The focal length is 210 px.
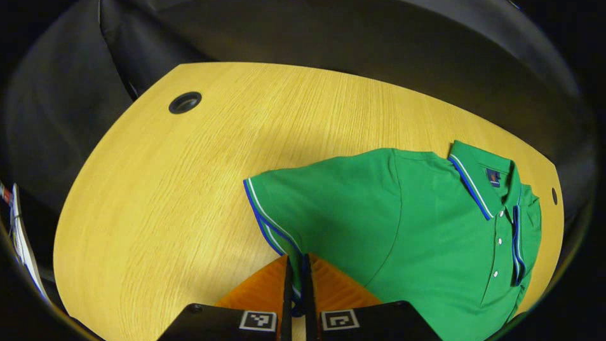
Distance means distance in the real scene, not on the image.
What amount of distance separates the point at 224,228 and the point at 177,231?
0.045m

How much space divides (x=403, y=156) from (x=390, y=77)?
173mm

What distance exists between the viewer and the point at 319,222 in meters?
0.147

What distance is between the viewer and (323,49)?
9.93 inches

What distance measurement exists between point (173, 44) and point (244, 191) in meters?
0.390

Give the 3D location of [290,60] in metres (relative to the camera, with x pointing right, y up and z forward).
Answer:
(-0.019, 0.202, 0.286)

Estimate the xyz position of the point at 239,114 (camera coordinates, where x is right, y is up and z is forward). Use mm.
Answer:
(-74, 74, 222)

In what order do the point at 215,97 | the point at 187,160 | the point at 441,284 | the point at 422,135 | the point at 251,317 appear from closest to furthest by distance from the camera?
the point at 251,317 → the point at 441,284 → the point at 187,160 → the point at 422,135 → the point at 215,97

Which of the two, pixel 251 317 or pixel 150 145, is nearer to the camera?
pixel 251 317

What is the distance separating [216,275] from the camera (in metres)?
0.124

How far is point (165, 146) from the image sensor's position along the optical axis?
0.193 m

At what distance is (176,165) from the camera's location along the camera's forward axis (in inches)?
7.03

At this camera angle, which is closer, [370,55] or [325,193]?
[325,193]

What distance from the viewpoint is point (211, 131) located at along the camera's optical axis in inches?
8.13

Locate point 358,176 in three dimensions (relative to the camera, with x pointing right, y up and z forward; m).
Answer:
(0.047, -0.006, 0.169)

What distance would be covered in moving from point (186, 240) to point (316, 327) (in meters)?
0.129

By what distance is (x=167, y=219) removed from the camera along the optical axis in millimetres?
146

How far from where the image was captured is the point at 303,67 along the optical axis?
0.940 feet

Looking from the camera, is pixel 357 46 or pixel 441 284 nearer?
pixel 441 284

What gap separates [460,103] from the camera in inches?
9.93

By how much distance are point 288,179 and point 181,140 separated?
13.8 centimetres

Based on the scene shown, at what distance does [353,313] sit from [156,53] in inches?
21.82

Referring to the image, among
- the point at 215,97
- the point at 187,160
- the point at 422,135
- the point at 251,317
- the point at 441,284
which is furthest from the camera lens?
the point at 215,97
